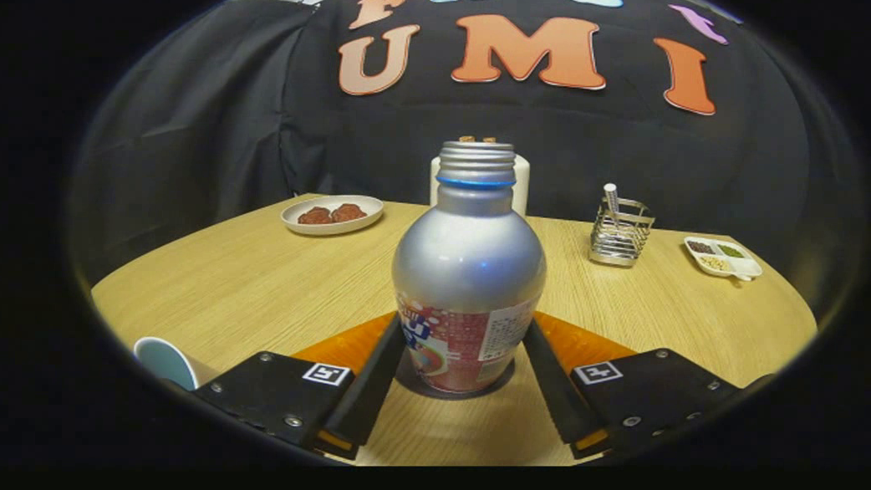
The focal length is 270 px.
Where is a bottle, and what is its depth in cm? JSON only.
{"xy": [470, 259], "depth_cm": 9.9}
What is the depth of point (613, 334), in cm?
20.5
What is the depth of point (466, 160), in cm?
10.1
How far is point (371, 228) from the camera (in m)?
0.48
